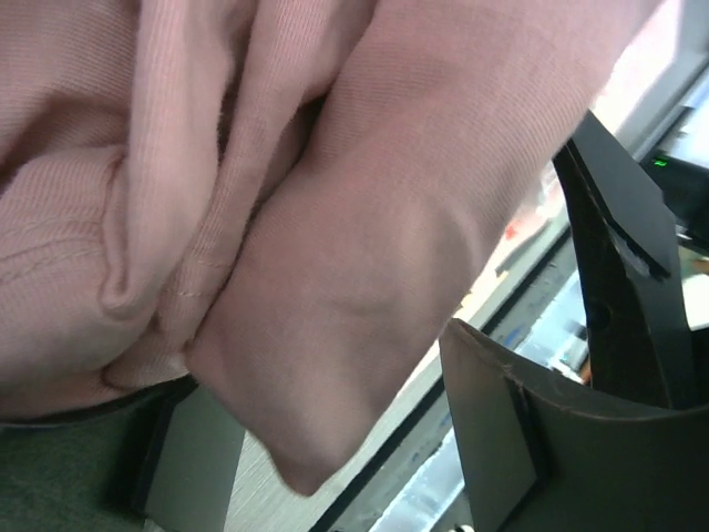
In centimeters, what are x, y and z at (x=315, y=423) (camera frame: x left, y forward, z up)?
(0.8, 8.9, -3.2)

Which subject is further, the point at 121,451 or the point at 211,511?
the point at 211,511

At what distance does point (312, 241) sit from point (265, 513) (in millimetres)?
218

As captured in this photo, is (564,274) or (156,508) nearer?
(156,508)

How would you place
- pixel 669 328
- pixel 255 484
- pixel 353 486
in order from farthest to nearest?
pixel 353 486
pixel 255 484
pixel 669 328

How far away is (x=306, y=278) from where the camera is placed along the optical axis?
0.09 meters

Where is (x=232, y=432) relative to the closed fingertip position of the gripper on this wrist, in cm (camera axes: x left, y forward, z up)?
(3.1, -2.9, -2.7)

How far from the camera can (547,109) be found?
0.257ft

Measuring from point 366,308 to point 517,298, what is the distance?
1.178 ft

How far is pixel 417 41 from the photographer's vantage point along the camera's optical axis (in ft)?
0.27

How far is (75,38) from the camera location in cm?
7.3

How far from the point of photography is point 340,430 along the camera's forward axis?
0.09 metres

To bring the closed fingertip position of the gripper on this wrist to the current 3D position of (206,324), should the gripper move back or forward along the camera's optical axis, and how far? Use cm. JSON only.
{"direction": "back", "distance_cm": 5.7}

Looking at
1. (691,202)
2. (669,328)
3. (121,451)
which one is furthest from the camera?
(691,202)

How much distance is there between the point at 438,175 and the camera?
8.0cm

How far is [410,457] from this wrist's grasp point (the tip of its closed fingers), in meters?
0.30

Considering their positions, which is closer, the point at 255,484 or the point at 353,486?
the point at 255,484

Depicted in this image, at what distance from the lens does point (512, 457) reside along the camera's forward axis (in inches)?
3.20

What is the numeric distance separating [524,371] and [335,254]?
0.157ft

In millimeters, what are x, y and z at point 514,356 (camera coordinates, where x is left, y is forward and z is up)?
(-38, 103, -21)

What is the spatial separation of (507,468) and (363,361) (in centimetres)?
3.5

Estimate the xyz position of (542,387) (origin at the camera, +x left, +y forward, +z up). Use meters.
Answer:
(-0.035, 0.082, -0.023)

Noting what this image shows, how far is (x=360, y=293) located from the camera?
84 mm

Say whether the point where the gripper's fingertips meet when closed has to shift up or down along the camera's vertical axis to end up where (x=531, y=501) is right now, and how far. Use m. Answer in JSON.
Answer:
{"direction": "down", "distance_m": 0.022}

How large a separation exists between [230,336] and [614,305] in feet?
0.34

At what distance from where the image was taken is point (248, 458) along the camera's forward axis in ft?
0.65

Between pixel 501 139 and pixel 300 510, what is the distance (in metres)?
0.28
